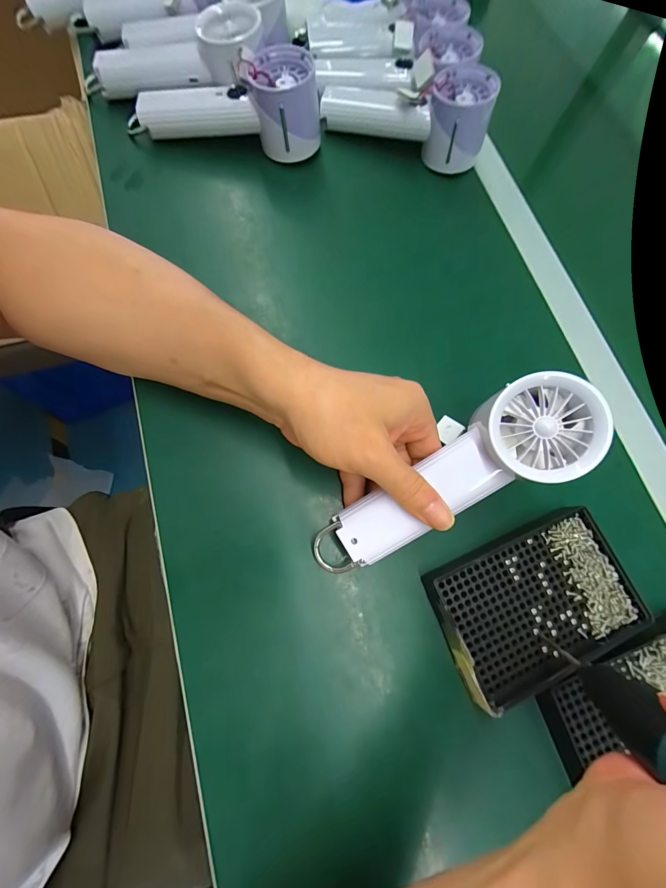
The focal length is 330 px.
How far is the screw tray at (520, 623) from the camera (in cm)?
23.6
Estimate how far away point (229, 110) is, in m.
0.290
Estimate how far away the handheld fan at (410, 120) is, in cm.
33.8
